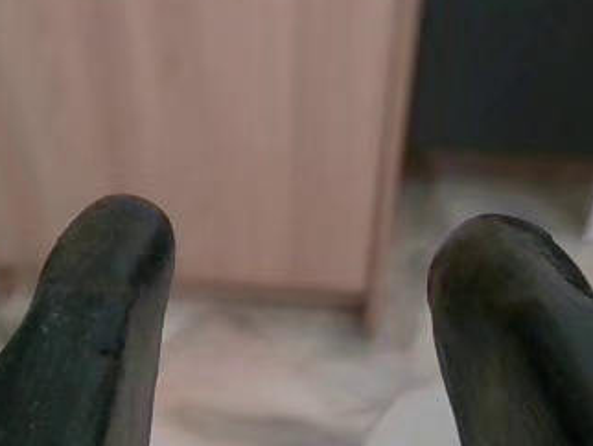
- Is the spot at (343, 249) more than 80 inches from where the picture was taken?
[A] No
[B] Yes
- [A] No
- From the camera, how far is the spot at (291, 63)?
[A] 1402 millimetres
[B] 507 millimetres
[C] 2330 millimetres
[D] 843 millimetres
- [D] 843 millimetres
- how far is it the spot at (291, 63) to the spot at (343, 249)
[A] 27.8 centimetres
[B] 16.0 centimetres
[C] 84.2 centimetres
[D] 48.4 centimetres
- [A] 27.8 centimetres
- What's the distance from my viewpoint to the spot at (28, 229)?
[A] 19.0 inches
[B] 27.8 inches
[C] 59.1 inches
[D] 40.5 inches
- [D] 40.5 inches
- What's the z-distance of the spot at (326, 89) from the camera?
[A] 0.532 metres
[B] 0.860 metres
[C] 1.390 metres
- [B] 0.860 metres
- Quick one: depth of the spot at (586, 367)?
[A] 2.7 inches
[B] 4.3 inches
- [A] 2.7 inches
